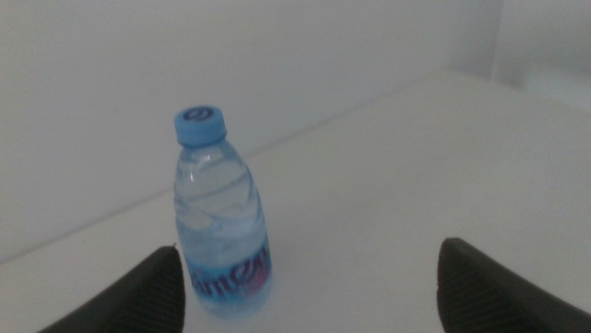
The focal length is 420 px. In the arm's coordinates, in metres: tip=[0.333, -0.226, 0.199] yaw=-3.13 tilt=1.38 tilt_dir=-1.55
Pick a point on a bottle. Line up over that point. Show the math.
Bottle: at (220, 259)
Spot straight below the gripper: below the image
Error right in the image ~ -0.064 m
Error up in the image ~ 0.138 m
Image right, in the arm's axes = (cos(yaw), sin(yaw)) = (cos(-3.13), sin(-3.13)) = (-1.000, -0.012)
Image up, in the arm's axes = (-sin(yaw), cos(yaw)) = (0.012, -1.000)
Move = error right * image right + error up * image up = -0.064 * (-1.000, -0.012) + 0.138 * (0.012, -1.000) = (0.066, -0.137) m
Target = tip + move = (0.333, -0.226) + (0.066, -0.137) = (0.399, -0.363) m
Length of the move = sqrt(0.066**2 + (-0.137)**2) = 0.152 m
Already lined up (within 0.02 m)? 0.152 >= 0.02, so no
